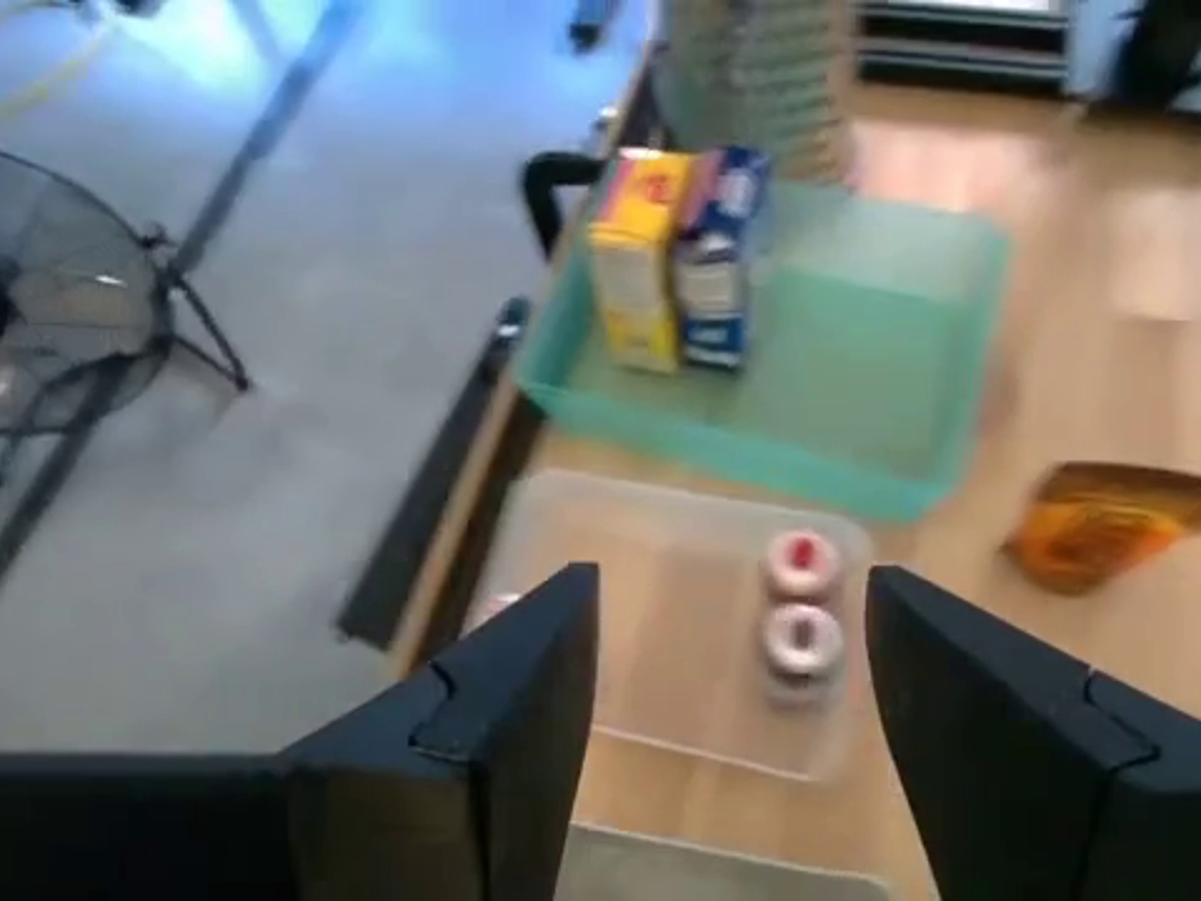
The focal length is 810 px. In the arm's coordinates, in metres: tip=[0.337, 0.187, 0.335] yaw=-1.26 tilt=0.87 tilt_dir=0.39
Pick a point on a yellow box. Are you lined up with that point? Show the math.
Yellow box: at (639, 211)
Spot straight below the gripper: (748, 831)
Gap right in the image ≈ -0.040 m
Gap up in the image ≈ 0.289 m
Image right, in the arm's axes = (cos(yaw), sin(yaw)) = (cos(-1.26), sin(-1.26)) = (0.306, -0.952)
Image up, in the arm's axes = (-sin(yaw), cos(yaw)) = (0.952, 0.306)
Move = gap right × image right + gap up × image up = -0.040 × (0.306, -0.952) + 0.289 × (0.952, 0.306) = (0.263, 0.127) m
New position = tip + move = (0.337, 0.187) + (0.263, 0.127) = (0.600, 0.314) m
Length of the move = √(0.263² + 0.127²) = 0.292 m
Lined up (within 0.02 m)? 0.292 ≥ 0.02, so no
